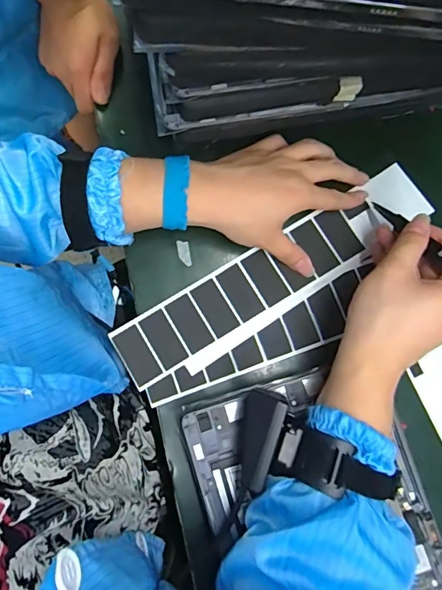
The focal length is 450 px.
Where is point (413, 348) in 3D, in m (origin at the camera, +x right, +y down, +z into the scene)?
(0.137, 0.036, 0.337)

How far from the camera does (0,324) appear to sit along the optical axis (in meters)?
0.274

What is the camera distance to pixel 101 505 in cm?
28.5

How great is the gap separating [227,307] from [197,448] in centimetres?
12.1

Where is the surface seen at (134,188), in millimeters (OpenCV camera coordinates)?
(-65, -81, 326)

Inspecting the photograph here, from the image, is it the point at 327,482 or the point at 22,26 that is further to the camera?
the point at 22,26

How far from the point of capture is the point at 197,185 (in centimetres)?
33.3

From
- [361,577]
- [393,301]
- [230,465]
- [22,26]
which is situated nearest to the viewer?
[361,577]

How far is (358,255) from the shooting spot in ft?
1.367

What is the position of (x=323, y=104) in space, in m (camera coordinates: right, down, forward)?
(0.075, -0.140, 0.321)

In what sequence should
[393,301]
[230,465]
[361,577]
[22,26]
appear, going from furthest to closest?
[22,26] > [230,465] > [393,301] > [361,577]

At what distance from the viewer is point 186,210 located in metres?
0.334

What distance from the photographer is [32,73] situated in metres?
0.480

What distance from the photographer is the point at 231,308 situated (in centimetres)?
40.8

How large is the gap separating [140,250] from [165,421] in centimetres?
15.3

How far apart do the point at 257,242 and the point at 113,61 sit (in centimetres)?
22.1

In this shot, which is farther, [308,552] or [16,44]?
[16,44]

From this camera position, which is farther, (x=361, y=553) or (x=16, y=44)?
(x=16, y=44)

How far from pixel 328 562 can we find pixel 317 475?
47 mm

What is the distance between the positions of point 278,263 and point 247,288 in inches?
1.44

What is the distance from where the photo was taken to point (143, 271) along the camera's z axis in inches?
16.07

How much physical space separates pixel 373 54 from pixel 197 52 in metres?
0.104

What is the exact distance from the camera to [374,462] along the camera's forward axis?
1.008ft
